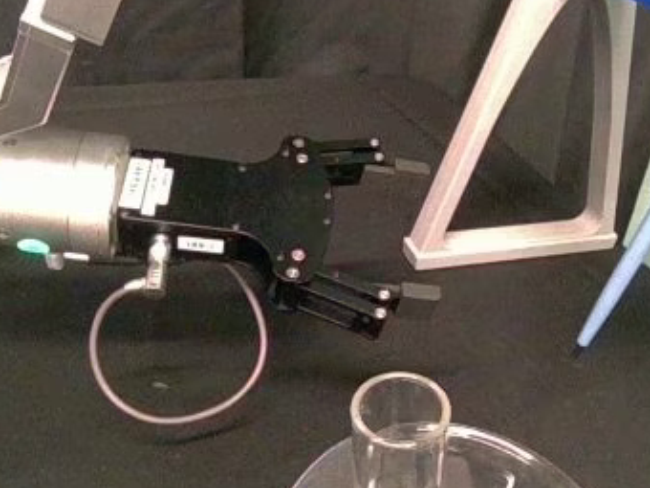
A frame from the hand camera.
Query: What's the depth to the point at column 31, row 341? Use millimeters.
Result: Somewhere near 424 mm.
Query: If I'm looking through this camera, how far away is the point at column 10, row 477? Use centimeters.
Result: About 34.8 cm.
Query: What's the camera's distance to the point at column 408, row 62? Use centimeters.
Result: 82.7 cm from the camera.
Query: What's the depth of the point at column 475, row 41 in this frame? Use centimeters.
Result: Around 81.9 cm.
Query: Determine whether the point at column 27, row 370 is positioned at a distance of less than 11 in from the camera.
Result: no
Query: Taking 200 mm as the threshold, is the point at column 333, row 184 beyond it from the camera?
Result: yes
